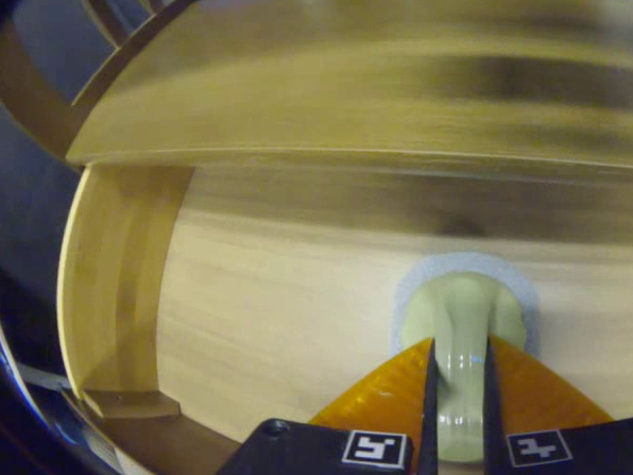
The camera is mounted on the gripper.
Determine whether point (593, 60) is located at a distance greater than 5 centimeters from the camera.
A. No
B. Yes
B. Yes
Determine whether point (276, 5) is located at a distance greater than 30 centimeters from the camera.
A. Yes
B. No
B. No
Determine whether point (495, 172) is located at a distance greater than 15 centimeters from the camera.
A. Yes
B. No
B. No
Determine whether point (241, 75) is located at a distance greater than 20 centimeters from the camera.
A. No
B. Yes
A. No
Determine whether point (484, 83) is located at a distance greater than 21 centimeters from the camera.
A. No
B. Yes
A. No
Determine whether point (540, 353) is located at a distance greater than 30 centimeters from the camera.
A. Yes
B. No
B. No
